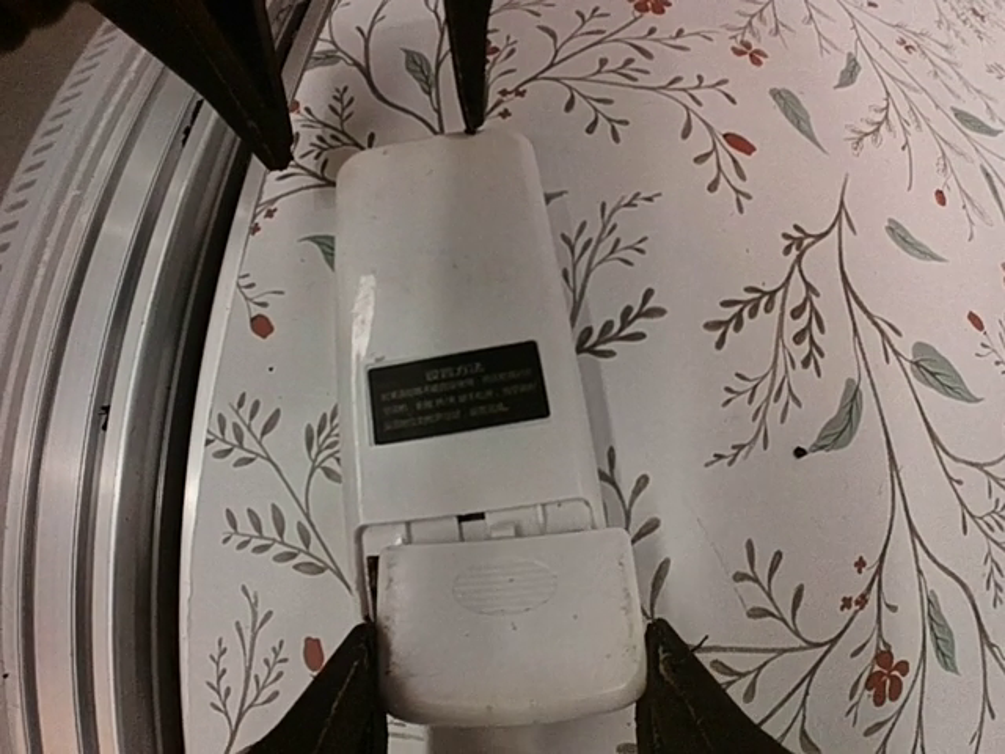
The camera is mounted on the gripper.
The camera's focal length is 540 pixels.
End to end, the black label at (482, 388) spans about 3.6 cm.
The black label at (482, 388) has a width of 1.6 cm.
